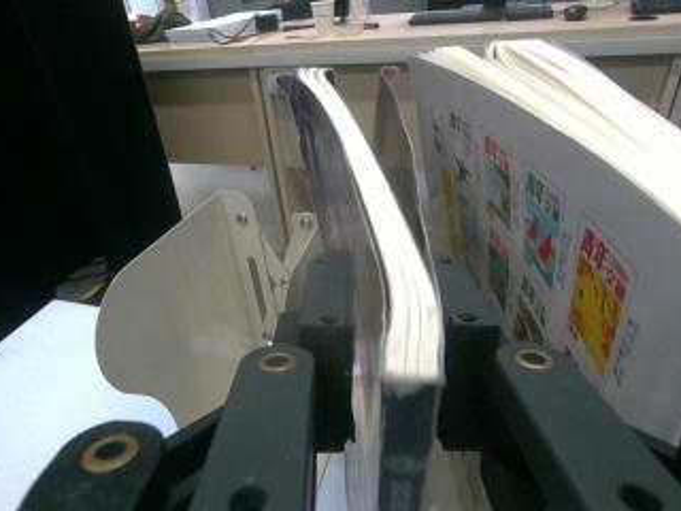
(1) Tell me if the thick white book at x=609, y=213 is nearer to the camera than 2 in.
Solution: no
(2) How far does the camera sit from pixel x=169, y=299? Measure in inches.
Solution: 11.1 in
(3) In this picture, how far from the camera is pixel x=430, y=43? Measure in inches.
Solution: 51.7 in
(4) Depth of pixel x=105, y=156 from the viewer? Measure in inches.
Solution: 53.2 in
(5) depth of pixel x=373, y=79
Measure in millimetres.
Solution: 1393 mm
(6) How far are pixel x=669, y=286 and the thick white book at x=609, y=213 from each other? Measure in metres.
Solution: 0.023 m
